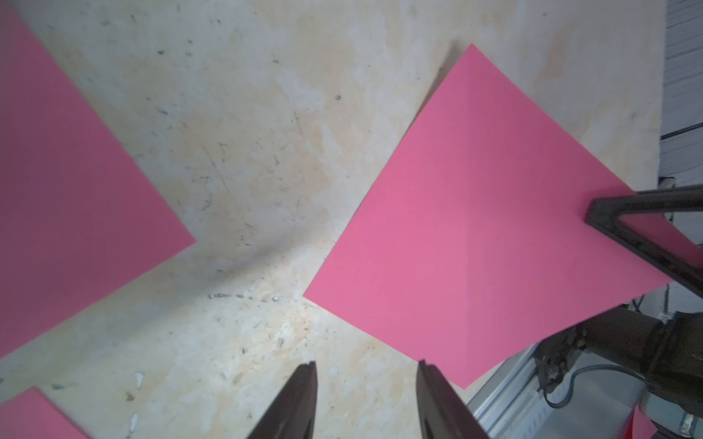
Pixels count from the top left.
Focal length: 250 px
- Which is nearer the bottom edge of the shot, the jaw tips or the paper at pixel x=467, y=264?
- The jaw tips are closer to the bottom edge than the paper at pixel x=467, y=264.
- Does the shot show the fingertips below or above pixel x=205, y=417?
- The fingertips appear above pixel x=205, y=417 in the shot.
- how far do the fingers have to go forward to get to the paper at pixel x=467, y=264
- 94 mm from the fingertips.
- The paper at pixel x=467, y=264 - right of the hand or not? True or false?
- true
